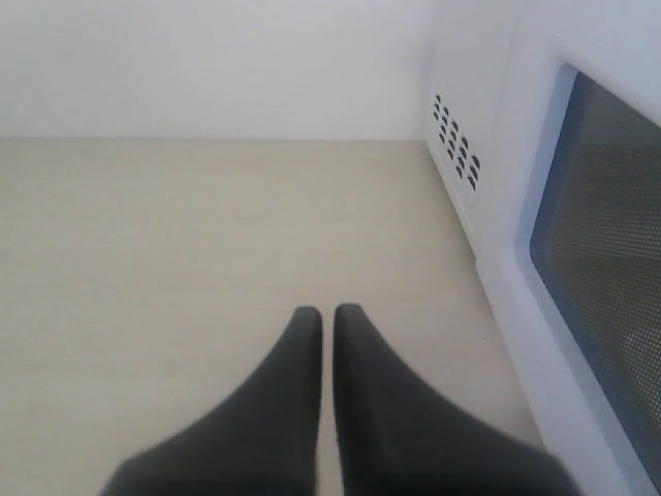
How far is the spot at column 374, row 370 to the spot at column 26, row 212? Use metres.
Roughly 0.53 m in a straight line.
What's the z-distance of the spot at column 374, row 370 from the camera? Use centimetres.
It's 8 cm away.
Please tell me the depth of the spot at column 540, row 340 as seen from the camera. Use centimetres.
It's 29 cm away.
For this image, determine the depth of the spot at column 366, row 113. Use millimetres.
Maybe 617 mm.
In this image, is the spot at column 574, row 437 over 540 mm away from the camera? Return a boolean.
false
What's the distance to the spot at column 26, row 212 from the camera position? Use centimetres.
I'd estimate 51 cm.
